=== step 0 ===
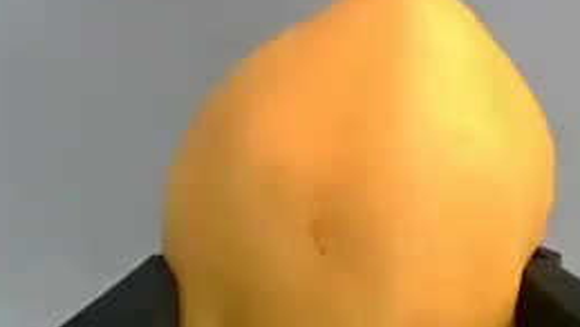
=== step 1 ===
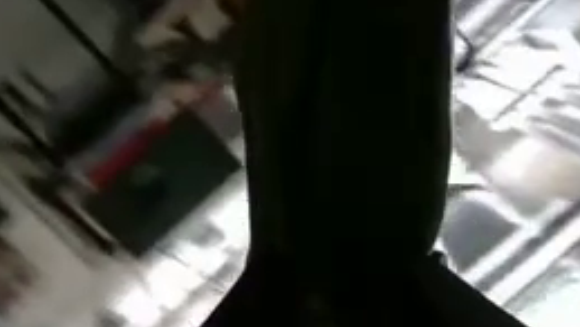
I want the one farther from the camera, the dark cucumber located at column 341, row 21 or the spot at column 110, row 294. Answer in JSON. {"value": "spot at column 110, row 294"}
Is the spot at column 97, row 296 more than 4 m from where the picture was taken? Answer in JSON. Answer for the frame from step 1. {"value": false}
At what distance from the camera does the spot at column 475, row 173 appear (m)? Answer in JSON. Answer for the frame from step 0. {"value_m": 0.088}
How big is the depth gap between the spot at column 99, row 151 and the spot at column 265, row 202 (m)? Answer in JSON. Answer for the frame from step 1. {"value_m": 3.094}
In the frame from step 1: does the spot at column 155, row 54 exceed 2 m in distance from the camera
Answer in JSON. {"value": true}
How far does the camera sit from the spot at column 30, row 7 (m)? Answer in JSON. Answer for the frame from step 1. {"value_m": 3.074}
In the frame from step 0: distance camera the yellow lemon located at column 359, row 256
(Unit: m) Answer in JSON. {"value_m": 0.085}
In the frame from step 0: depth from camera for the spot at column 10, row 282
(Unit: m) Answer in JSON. {"value_m": 0.166}
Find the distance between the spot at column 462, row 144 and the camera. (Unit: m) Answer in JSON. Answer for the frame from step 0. {"value_m": 0.088}
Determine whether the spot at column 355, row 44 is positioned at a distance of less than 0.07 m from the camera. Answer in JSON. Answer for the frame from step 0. {"value": false}
